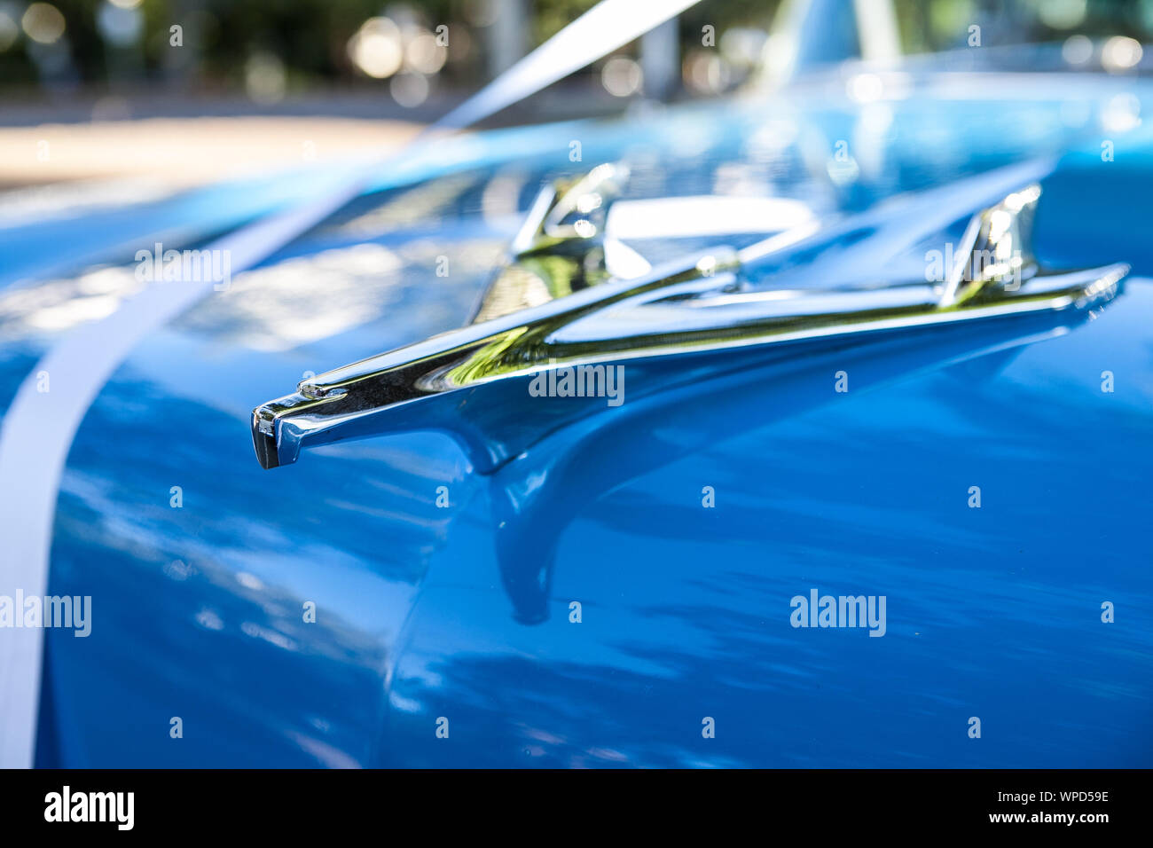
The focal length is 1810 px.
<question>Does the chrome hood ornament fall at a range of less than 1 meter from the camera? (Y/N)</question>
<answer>Y</answer>
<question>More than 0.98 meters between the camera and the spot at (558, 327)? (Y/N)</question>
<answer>N</answer>
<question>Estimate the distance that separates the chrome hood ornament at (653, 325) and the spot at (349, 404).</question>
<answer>0.125 meters</answer>
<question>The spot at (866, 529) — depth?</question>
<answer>0.627 meters</answer>
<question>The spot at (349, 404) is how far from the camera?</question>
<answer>0.613 meters</answer>
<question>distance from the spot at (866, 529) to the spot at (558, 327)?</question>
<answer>0.132 meters</answer>
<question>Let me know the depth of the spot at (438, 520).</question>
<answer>0.657 meters</answer>
